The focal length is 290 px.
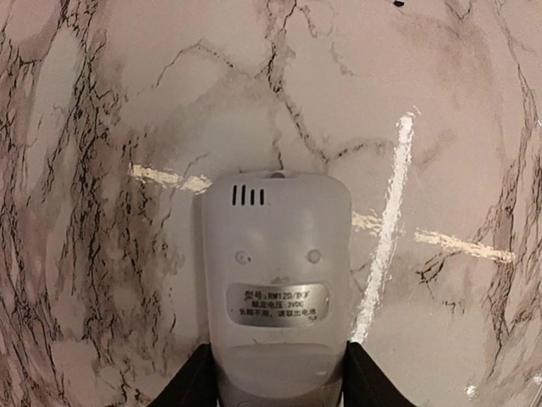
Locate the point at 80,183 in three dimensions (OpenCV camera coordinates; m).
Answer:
(-0.074, -0.010, 0.091)

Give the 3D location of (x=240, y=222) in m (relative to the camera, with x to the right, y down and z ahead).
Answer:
(-0.010, 0.003, 0.076)

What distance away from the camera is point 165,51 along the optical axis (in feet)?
0.30

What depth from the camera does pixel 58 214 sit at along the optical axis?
0.09 m

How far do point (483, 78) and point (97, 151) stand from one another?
163 mm

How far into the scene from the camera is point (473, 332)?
0.326 feet

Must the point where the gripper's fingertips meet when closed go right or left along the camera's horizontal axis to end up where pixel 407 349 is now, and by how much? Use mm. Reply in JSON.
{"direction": "right", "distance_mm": 52}

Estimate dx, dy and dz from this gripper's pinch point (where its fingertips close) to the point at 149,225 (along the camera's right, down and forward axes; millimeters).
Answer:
(-45, -48, 0)

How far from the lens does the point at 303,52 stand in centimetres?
9.2

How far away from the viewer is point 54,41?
8.8cm

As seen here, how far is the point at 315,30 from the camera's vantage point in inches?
3.63

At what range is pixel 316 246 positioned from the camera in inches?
2.98

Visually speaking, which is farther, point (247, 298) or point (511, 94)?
point (511, 94)

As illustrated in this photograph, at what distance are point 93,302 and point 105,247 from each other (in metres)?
0.02

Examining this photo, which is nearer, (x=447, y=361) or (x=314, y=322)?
(x=314, y=322)

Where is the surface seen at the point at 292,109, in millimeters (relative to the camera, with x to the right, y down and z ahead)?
(6, -34, 93)

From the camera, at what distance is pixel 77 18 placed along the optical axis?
0.09 metres

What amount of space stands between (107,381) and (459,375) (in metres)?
0.16

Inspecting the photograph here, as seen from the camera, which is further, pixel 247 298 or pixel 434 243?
pixel 434 243

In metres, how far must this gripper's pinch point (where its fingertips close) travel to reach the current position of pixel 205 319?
0.03

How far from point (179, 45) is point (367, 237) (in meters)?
0.10

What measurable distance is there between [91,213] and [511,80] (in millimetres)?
193

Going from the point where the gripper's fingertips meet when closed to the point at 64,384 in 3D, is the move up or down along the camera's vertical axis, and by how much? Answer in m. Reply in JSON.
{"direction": "down", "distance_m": 0.032}

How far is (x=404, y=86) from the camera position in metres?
0.09

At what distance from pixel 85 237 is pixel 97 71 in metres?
0.07
